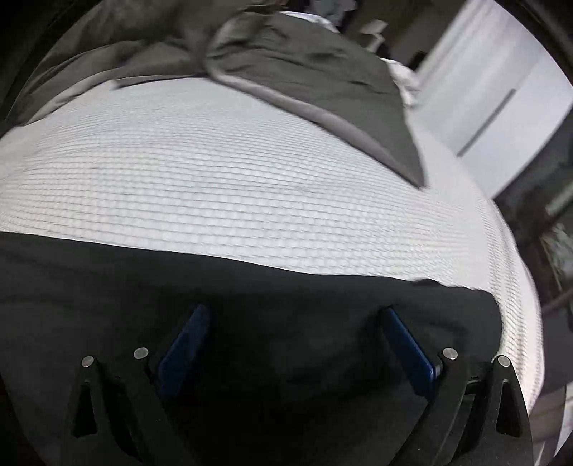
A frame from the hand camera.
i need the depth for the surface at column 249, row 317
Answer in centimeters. 12.1 cm from the camera.
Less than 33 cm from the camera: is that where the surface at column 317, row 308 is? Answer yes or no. yes
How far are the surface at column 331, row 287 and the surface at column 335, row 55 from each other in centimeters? Around 66.6 cm.
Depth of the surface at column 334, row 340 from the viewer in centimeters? The surface at column 334, row 340 sits about 12.1 cm away.
